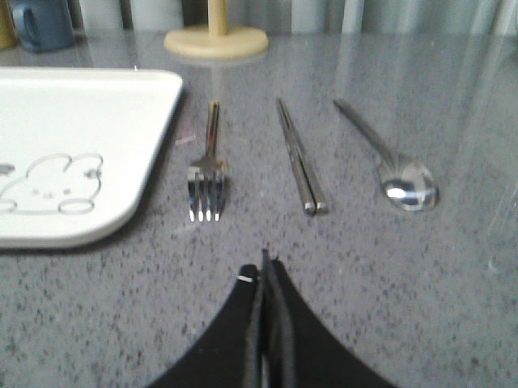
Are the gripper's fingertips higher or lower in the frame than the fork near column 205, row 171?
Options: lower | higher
lower
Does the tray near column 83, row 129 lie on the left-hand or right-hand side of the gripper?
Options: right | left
left
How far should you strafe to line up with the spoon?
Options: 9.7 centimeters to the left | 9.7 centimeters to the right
9.7 centimeters to the right
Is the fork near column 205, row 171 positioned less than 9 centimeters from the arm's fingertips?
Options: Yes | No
No
